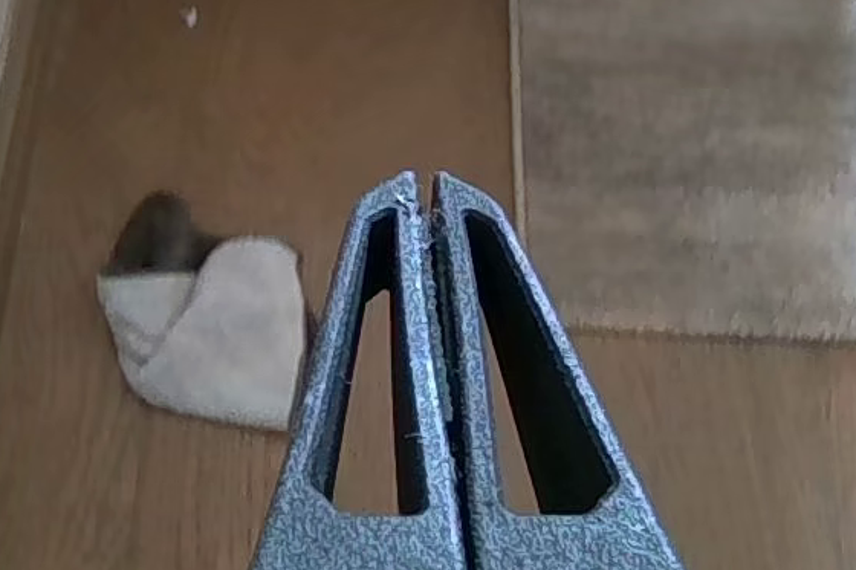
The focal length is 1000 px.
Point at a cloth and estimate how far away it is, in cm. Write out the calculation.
Pixel: (208, 332)
Endpoints: (178, 412), (219, 237)
Apparent size = √((219 - 178)² + (412 - 237)²) = 180 px
Real size ≈ 13.9 cm
Distance = focal length · real size / apparent size = 1000 · 13.9 / 180 = 77.2 cm
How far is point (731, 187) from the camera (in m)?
0.825
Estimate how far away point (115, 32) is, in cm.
87.8
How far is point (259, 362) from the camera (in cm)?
74.4
